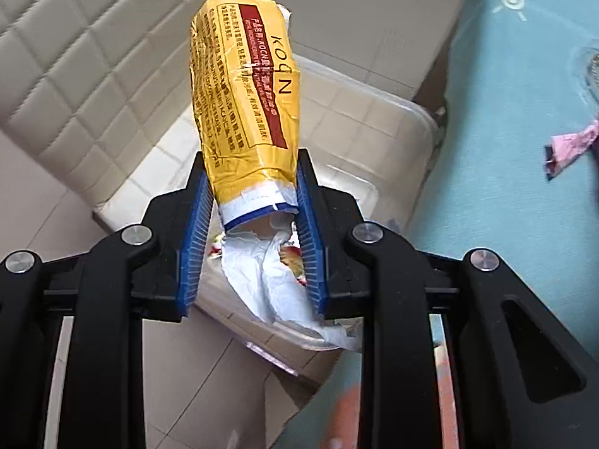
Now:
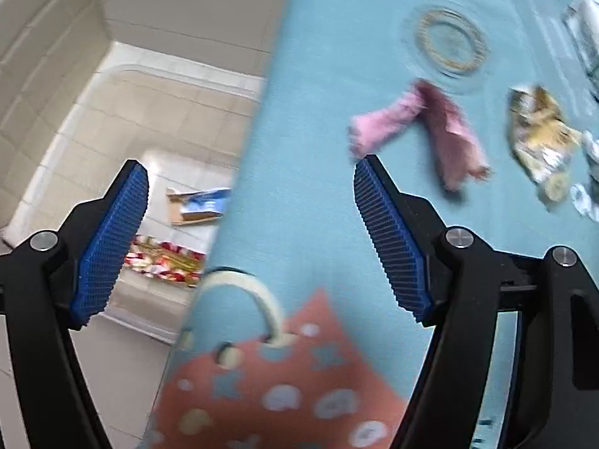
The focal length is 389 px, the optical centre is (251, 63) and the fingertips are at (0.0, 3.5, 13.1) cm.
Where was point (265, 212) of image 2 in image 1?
[479, 213]
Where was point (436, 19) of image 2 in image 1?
out of view
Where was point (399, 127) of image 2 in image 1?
[583, 150]
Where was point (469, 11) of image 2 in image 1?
out of view
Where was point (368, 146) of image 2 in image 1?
[562, 164]
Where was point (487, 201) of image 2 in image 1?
out of view
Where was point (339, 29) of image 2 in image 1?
[530, 55]
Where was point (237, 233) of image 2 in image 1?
[453, 232]
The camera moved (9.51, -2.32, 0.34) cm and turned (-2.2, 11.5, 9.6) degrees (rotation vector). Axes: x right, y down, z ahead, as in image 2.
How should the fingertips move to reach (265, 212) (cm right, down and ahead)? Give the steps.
Match in image 1: (479, 213)
Lens distortion: too large to triangulate
Estimated depth ≈ 20.4 cm
Right of the camera ≈ 0.8 cm
Down from the camera ≈ 8.2 cm
Offset = (right, down, depth) - fingertips = (0.8, 8.2, 20.4) - (0.0, 3.5, 13.1) = (0.8, 4.7, 7.3) cm
Would closing now pinch that exact spot? no
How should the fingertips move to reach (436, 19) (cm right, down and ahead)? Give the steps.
Match in image 1: out of view, so can't triangulate
Estimated depth ≈ 28.6 cm
Right of the camera ≈ 14.8 cm
Down from the camera ≈ -3.5 cm
Offset = (right, down, depth) - fingertips = (14.8, -3.5, 28.6) - (0.0, 3.5, 13.1) = (14.8, -7.0, 15.5) cm
Would closing now pinch that exact spot? no
